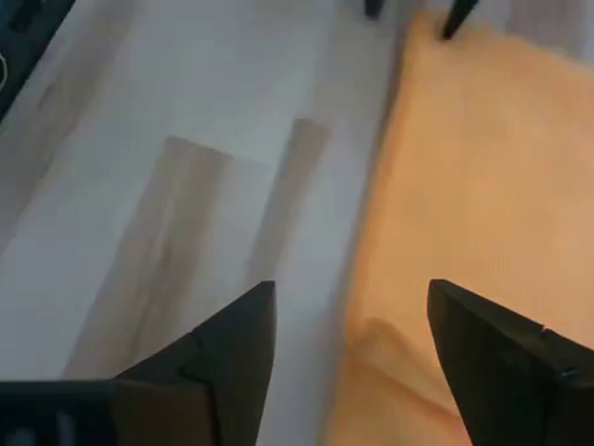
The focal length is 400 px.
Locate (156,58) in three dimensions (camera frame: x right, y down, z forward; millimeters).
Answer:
(-54, -63, 155)

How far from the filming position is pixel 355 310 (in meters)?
0.142

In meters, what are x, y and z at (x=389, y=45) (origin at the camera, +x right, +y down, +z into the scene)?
(0.043, -0.082, 0.183)

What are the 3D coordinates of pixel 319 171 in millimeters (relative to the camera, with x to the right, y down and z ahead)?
(9, -20, 156)

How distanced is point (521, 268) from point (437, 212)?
4.2 centimetres

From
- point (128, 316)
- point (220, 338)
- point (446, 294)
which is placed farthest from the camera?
point (128, 316)

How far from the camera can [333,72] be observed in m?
0.171

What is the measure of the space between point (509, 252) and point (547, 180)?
44 millimetres

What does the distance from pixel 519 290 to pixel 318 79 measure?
120mm

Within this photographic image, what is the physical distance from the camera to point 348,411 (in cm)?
13.2

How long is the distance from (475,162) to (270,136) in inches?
3.57

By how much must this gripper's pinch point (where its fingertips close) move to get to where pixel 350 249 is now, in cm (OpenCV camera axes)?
(0.5, -0.9, 4.0)

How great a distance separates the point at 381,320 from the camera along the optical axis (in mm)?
143

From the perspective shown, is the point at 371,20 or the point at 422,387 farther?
the point at 371,20

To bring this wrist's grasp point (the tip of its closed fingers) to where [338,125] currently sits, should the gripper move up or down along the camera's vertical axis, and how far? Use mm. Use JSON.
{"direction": "up", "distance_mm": 59}

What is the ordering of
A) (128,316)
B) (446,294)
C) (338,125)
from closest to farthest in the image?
1. (446,294)
2. (128,316)
3. (338,125)

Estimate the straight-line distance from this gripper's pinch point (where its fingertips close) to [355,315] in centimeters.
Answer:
3.6

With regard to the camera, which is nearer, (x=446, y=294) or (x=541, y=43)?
(x=446, y=294)

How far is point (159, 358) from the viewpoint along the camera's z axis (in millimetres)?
64

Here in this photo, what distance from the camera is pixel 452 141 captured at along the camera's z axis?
0.570 feet

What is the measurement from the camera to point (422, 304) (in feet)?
0.487

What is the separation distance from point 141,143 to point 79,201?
0.029 meters

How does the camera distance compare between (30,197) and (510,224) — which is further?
(510,224)

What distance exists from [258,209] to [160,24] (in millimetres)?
85

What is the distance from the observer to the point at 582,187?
0.594ft

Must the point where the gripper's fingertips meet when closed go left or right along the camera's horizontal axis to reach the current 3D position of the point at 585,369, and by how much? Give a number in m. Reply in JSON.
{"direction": "right", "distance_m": 0.028}

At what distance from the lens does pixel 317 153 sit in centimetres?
15.8
